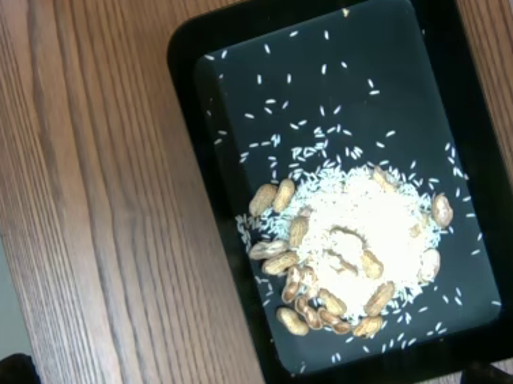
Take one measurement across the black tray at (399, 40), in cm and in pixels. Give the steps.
Physical span ~ 19.4 cm
Opposite edges: (218, 226), (495, 143)
Apparent span = sqrt((495 - 218)**2 + (226 - 143)**2) = 289 px
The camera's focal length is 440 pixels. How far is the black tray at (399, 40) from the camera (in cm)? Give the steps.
Depth = focal length * physical span / apparent span = 440 * 19.4 / 289 = 29.5 cm
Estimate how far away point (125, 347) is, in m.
0.339
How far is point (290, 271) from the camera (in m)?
0.321
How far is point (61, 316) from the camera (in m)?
0.342
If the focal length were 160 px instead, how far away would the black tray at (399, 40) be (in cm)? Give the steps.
Depth = focal length * physical span / apparent span = 160 * 19.4 / 289 = 10.7 cm
